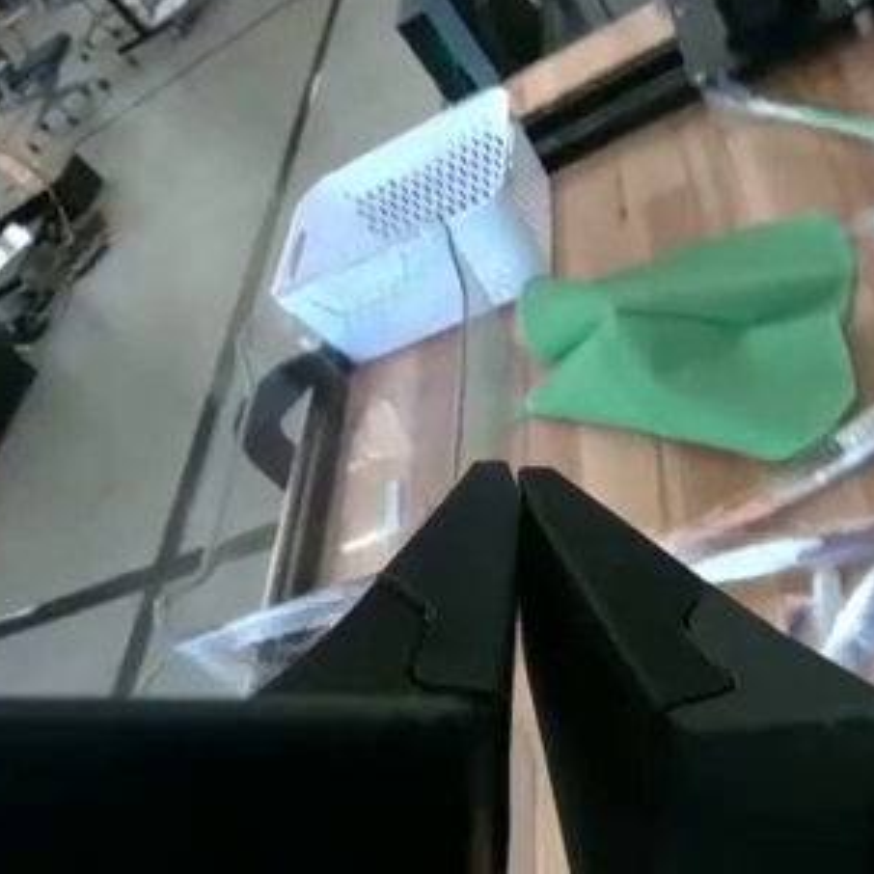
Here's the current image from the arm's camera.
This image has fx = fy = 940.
Side to side, the width of the green cloth seen at (696, 342) is about 192 mm.
The distance from the camera to the white perforated basket seen at (452, 180) is 731 mm.
